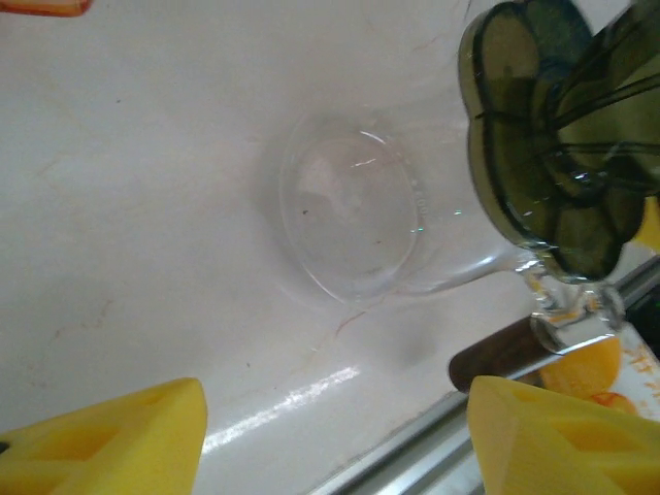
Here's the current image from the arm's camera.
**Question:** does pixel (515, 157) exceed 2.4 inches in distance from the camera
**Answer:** Yes

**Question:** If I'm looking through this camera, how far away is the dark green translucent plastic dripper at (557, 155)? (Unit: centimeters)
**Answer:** Around 11.8 centimeters.

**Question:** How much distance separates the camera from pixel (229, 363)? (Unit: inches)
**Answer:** It's 6.9 inches away.

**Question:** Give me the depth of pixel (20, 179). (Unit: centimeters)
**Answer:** The depth is 14.3 centimeters.

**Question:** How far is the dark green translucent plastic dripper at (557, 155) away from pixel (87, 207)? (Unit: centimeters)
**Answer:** 16.4 centimeters

